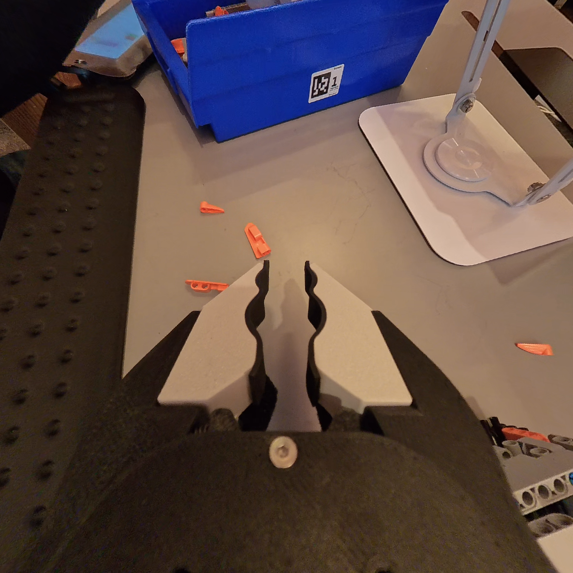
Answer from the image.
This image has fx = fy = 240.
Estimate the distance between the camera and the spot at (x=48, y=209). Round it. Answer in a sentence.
I'd say 0.21 meters.
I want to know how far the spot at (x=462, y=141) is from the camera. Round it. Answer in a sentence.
It's roughly 0.27 meters from the lens.
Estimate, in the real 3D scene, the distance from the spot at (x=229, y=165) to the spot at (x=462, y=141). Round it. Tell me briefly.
Roughly 0.26 meters in a straight line.
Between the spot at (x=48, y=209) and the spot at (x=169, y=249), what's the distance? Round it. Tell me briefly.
Approximately 0.10 meters.
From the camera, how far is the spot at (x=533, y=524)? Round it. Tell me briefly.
Looks like 0.08 meters.
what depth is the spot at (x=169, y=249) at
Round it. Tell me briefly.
Roughly 0.22 meters from the viewpoint.
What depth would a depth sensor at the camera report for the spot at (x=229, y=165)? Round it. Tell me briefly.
Roughly 0.26 meters.
